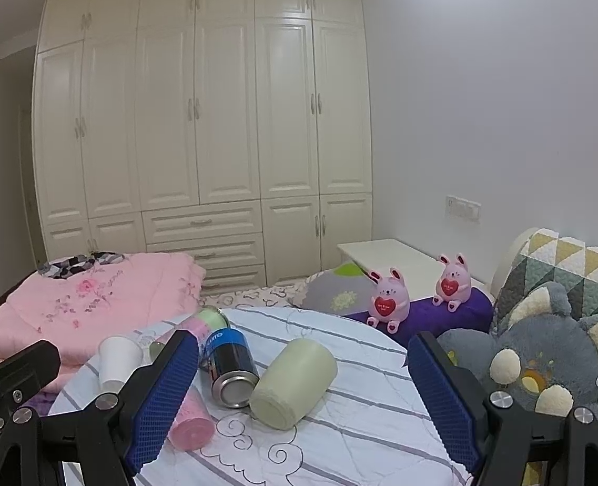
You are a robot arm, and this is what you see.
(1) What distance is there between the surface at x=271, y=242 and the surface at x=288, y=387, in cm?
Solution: Roughly 185 centimeters.
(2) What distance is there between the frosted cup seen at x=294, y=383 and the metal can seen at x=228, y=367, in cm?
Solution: Roughly 9 centimeters.
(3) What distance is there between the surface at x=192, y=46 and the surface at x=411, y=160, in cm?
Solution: Roughly 154 centimeters.
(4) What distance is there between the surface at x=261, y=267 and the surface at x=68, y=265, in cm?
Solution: Roughly 125 centimeters.
